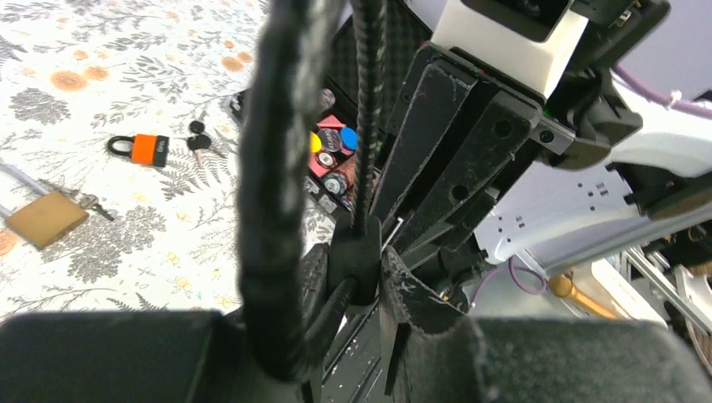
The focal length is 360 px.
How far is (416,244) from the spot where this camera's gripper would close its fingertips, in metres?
0.039

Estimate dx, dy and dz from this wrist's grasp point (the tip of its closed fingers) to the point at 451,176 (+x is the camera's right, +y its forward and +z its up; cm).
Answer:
(4.4, 1.2, 3.1)

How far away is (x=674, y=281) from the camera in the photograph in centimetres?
116.0

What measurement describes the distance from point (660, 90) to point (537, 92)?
2.033 feet

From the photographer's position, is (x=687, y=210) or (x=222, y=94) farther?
(x=222, y=94)

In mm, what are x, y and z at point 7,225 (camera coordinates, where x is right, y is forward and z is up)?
(-372, 380, -21)

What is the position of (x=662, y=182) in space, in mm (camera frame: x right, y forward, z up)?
(344, 403, 26)

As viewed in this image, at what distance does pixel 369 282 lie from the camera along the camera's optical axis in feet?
0.414

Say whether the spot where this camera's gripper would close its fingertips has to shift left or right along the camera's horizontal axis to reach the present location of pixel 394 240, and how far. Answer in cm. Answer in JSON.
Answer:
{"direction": "right", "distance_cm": 1.9}

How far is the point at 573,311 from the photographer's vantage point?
837 millimetres

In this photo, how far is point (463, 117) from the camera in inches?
6.25

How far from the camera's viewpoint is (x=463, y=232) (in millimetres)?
206

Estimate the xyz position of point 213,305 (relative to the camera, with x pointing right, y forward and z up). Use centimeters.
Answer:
(-18.1, 45.2, -12.6)

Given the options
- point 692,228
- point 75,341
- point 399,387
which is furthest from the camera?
point 692,228

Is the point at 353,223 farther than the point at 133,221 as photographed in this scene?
No

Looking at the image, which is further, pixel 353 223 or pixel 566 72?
pixel 566 72

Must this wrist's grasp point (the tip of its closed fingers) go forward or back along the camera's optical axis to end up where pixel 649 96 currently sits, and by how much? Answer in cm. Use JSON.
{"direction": "forward", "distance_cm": 16.2}

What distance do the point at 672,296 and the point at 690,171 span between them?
1.041 m

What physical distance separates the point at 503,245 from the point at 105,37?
2.278 feet

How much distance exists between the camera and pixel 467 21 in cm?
15.5

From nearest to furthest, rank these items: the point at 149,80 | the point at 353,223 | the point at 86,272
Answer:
the point at 353,223
the point at 86,272
the point at 149,80

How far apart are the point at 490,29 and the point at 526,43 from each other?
0.016 metres

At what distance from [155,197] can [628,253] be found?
130.6 cm

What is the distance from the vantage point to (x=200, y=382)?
0.124 feet

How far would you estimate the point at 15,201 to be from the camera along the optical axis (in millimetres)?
401

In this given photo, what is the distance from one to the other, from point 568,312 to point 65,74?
104.7cm

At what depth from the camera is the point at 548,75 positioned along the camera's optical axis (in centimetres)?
15.2
